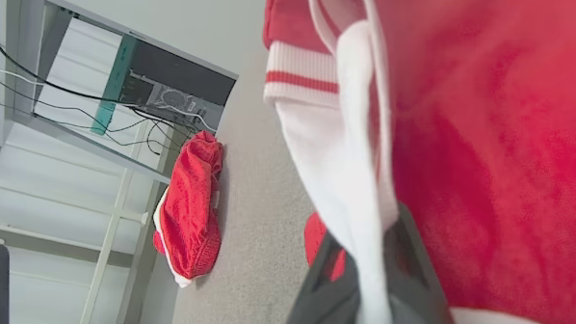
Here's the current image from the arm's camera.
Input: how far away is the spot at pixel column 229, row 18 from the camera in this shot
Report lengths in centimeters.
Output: ~101.1 centimeters
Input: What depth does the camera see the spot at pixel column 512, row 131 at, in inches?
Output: ~5.2 inches
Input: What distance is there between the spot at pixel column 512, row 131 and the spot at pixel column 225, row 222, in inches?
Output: ~15.3 inches
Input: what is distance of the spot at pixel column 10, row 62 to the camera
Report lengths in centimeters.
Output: ~133.7 centimeters
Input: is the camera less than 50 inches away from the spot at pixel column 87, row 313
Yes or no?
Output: no
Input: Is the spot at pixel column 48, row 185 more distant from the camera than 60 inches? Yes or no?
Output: yes
